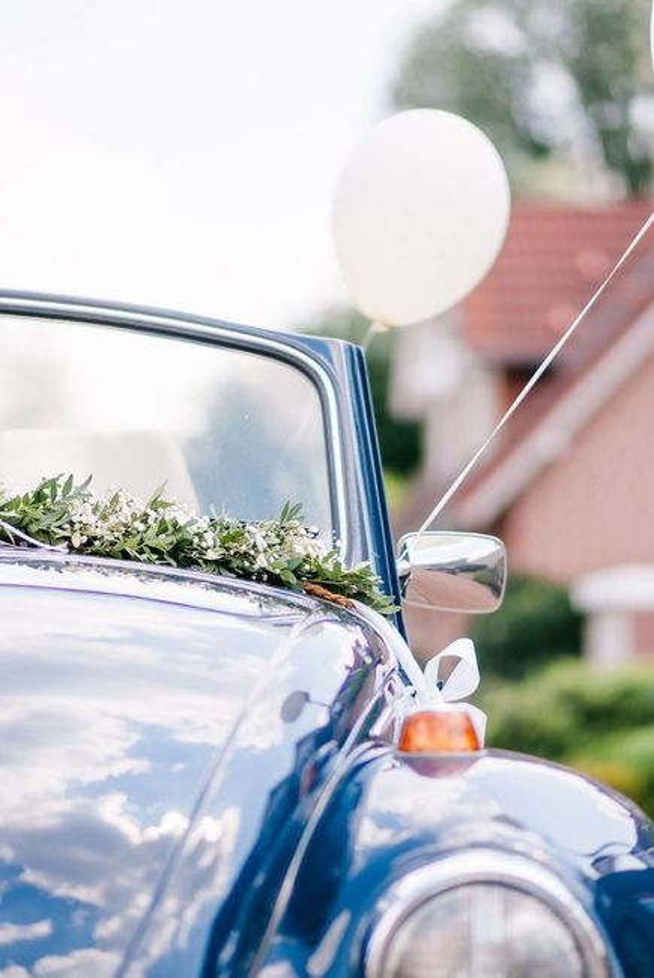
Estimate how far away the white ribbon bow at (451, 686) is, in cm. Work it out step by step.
Edge pixels: (463, 638), (481, 747)
Real span ≈ 19.5 cm
Span in the image = √((481 − 463)² + (747 − 638)²) = 110 px
Focal length ≈ 1870 px
Depth = focal length × real span / span in the image = 1870 × 19.5 / 110 = 331.5 cm
